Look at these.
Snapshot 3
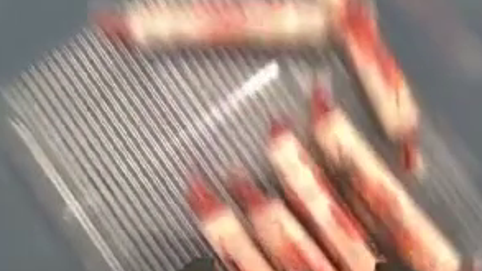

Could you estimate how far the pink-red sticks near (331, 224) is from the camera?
17.1 centimeters
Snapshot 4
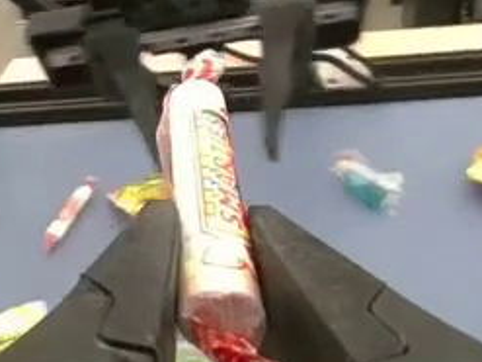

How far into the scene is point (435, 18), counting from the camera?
234.7 centimeters
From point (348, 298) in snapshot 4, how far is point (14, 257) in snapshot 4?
46.5 centimeters
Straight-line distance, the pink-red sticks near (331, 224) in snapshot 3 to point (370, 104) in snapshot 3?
4.2 centimeters
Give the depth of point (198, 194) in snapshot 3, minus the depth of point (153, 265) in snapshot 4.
10.2 centimeters
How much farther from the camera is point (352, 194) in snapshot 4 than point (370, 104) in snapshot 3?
36.4 centimeters
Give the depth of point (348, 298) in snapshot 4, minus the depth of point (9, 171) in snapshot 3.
-11.3 centimeters
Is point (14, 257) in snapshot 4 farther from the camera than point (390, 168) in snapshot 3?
yes
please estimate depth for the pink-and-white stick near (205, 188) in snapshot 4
10.6 centimeters
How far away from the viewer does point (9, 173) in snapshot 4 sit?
59.3 centimeters
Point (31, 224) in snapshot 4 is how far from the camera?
52.9 centimeters
